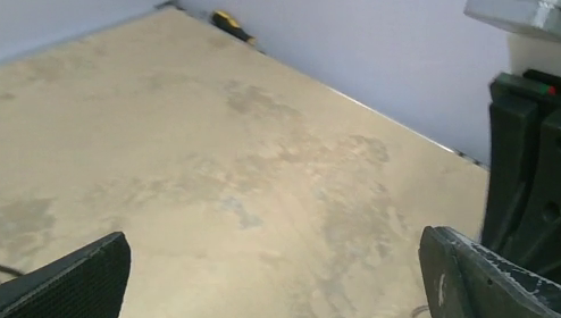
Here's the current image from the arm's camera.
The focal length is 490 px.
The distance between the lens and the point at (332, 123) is 31 in.
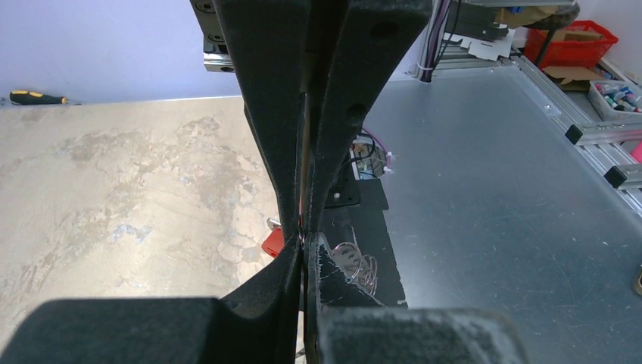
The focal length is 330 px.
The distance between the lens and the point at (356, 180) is 21 in.
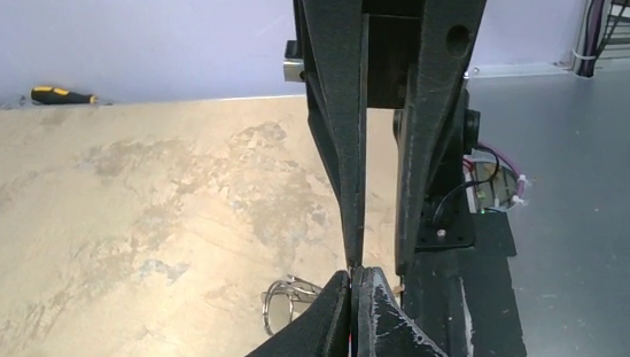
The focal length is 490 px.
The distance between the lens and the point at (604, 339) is 16 in.
